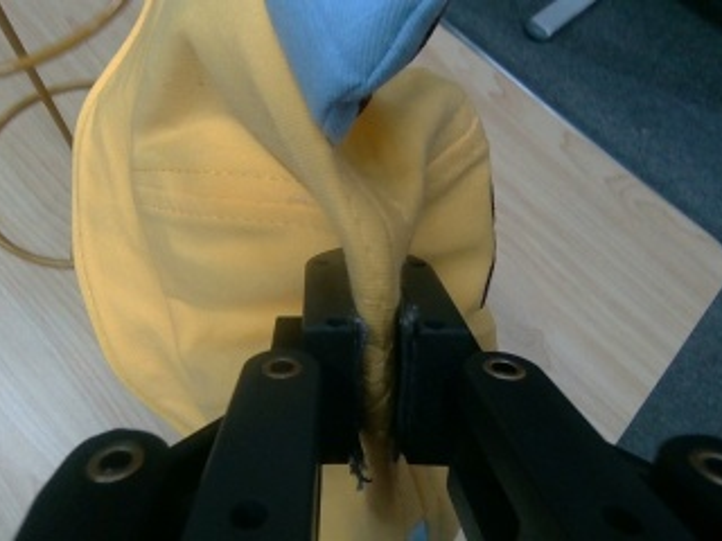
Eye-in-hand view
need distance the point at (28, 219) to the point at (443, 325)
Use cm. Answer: The Euclidean distance from the point at (28, 219) to the point at (443, 325) measures 35.0 centimeters.
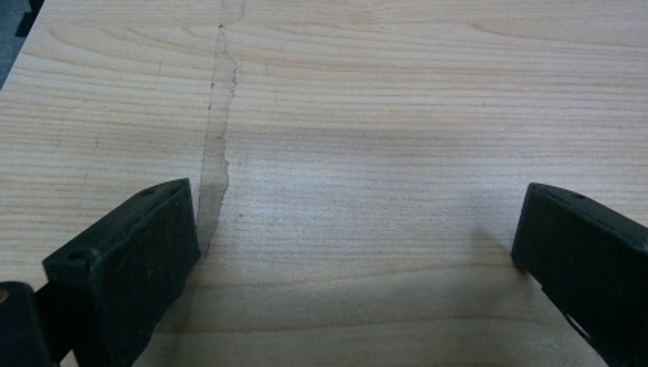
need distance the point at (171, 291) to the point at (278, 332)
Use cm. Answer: The Euclidean distance from the point at (171, 291) to the point at (278, 332) measures 3.7 centimeters.
